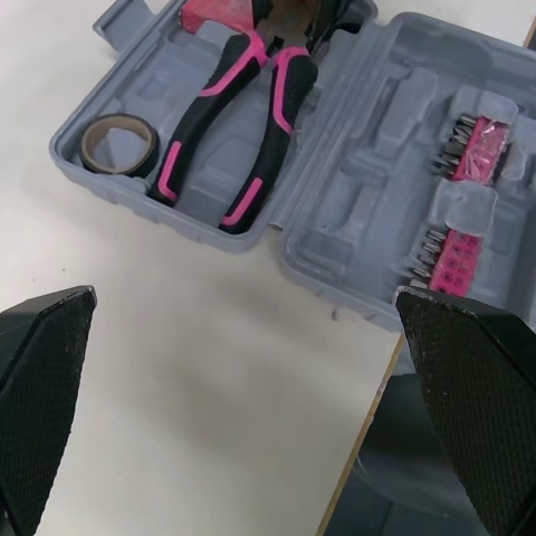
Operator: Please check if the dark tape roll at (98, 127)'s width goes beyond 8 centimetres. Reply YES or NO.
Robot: NO
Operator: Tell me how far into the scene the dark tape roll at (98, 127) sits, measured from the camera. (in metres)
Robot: 0.239 metres
